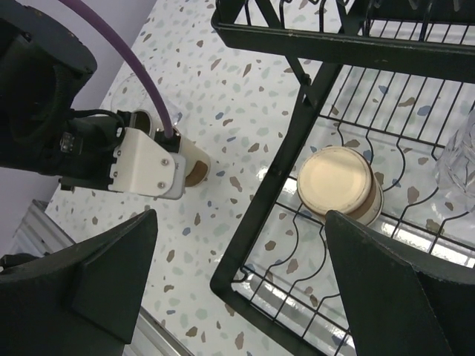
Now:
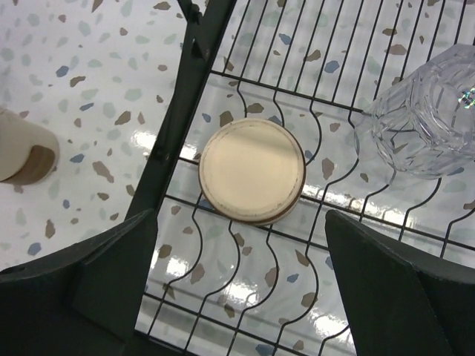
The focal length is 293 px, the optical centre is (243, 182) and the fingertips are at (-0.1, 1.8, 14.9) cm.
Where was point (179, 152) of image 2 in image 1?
[289, 172]
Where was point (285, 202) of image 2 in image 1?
[353, 204]
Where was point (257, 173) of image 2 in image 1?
[335, 183]
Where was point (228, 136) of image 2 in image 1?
[319, 157]
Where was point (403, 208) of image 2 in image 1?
out of view
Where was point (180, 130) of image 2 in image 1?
[291, 155]
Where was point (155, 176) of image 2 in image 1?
[269, 187]
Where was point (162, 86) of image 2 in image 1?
[283, 126]
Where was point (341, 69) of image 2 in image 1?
[429, 111]
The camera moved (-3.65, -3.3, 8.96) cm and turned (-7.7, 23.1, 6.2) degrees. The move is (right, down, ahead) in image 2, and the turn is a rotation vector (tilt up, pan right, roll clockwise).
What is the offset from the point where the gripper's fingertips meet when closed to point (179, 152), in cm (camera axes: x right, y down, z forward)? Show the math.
Same point in image 1: (289, 172)
Lens distortion: small
Without the rotation = (289, 172) rotated by (7.7, -23.1, -6.2) degrees = (165, 133)
Disparity in y = 133 − 152 = -19 px
Pixels from centre = 133 − 182 = -49 px
Depth = (focal length × move down − pixels from centre × move ahead) ÷ disparity = (293 × (-3.3) − (-49) × 8.96) ÷ (-19) = (-966.9 − (-439.04)) ÷ (-19) = -527.86 ÷ (-19) = 27.8 cm
Right of the camera = (x − centre x) × depth ÷ focal length = (179 − 243) × 27.8 ÷ 293 = -6.1 cm
Down from the camera = (y − centre y) × depth ÷ focal length = (152 − 182) × 27.8 ÷ 293 = -2.8 cm
From the fingertips = (right, down, depth) − fingertips = (-6.1, -2.8, 27.8) − (-0.1, 1.8, 14.9) = (-6.0, -4.6, 12.9) cm
If I closed now, would that point be between the fingertips? no
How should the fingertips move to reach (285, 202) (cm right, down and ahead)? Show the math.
Same point in image 1: (353, 204)
Lens distortion: small
Without the rotation = (353, 204) rotated by (7.7, -23.1, -6.2) degrees = (230, 159)
Disparity in x = 230 − 285 = -55 px
Pixels from centre = 230 − 243 = -13 px
Depth = (focal length × move right − pixels from centre × move ahead) ÷ disparity = (293 × (-3.65) − (-13) × 8.96) ÷ (-55) = (-1069.45 − (-116.48)) ÷ (-55) = -952.97 ÷ (-55) = 17.3 cm
Right of the camera = (x − centre x) × depth ÷ focal length = (285 − 243) × 17.3 ÷ 293 = 2.5 cm
Down from the camera = (y − centre y) × depth ÷ focal length = (202 − 182) × 17.3 ÷ 293 = 1.2 cm
From the fingertips = (right, down, depth) − fingertips = (2.5, 1.2, 17.3) − (-0.1, 1.8, 14.9) = (2.6, -0.6, 2.4) cm
If I closed now, would that point be between the fingertips? no
